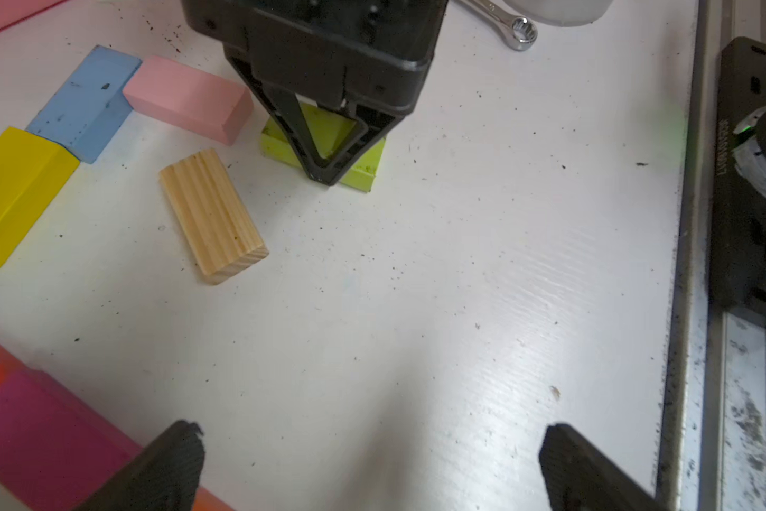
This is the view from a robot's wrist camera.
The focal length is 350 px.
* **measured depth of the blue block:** 18.1 cm
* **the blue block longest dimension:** 5.8 cm
